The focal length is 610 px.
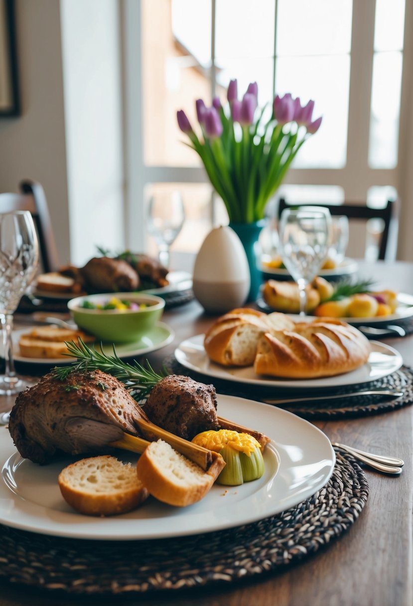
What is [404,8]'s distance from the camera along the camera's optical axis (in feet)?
9.92

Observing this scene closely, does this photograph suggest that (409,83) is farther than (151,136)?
No

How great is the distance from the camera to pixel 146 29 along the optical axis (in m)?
3.78

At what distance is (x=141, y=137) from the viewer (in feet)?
12.8

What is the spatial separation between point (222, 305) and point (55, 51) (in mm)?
2640

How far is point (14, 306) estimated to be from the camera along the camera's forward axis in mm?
995

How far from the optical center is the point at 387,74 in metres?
3.13

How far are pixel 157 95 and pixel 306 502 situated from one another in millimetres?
3616

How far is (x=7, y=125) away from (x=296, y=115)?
280 centimetres

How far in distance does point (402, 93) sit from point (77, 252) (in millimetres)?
2031

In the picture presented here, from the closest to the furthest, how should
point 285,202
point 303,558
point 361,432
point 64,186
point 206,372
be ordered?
point 303,558 < point 361,432 < point 206,372 < point 285,202 < point 64,186

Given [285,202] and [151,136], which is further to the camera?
[151,136]

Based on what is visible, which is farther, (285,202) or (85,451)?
(285,202)

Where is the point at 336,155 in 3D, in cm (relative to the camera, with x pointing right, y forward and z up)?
(71, 336, 81)

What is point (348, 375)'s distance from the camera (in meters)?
0.97

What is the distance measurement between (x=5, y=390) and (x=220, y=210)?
2.93 m

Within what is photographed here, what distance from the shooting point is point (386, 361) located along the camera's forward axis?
104 cm

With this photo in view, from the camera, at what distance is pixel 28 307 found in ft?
5.01

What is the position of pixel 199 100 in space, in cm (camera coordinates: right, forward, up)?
(-2, 155, 51)

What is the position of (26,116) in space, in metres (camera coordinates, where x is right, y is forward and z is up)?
(-1.11, 3.76, 1.14)

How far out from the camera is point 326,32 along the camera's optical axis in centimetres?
326

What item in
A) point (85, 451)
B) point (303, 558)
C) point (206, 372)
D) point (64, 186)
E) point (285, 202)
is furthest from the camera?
point (64, 186)

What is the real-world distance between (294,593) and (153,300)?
87 cm
